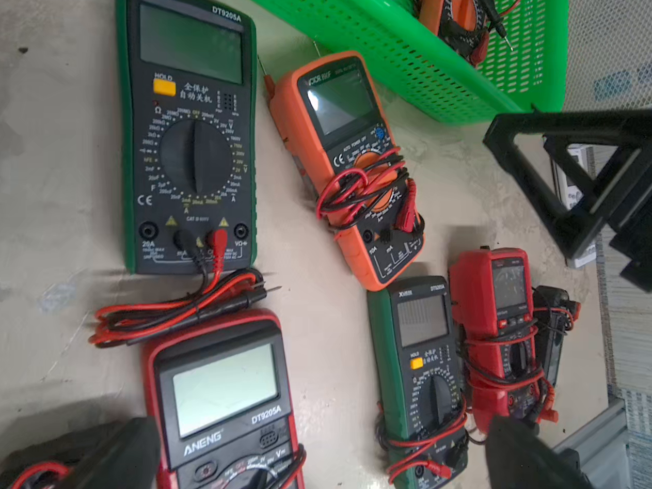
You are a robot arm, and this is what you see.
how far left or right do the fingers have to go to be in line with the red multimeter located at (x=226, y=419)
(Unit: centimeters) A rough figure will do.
The horizontal offset in the image from the tool tip to the red multimeter located at (x=226, y=419) is 6cm left.

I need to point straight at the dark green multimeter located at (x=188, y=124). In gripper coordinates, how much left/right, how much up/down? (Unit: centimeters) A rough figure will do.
The in-plane displacement from the gripper axis to the dark green multimeter located at (x=188, y=124) amounts to 8cm left and 5cm up.

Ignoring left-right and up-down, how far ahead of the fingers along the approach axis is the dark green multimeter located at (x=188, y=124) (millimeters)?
Only counting the approach direction, the dark green multimeter located at (x=188, y=124) is forward of the fingertip plane by 155mm.

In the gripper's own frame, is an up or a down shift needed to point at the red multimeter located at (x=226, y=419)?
In the gripper's own frame, pointing straight at the red multimeter located at (x=226, y=419) requires the gripper to move down.

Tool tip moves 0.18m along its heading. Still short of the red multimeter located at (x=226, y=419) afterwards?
Nope

